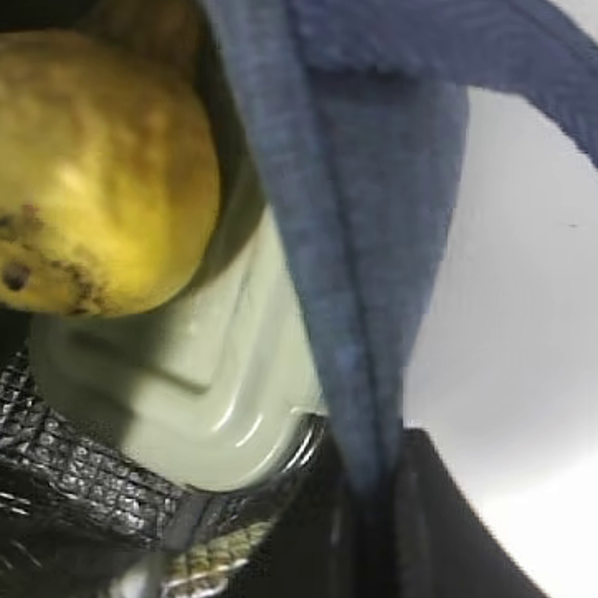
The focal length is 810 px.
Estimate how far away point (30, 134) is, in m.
0.17
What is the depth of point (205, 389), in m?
0.21
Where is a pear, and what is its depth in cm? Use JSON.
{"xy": [48, 167], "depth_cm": 17.2}
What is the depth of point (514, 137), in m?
0.26
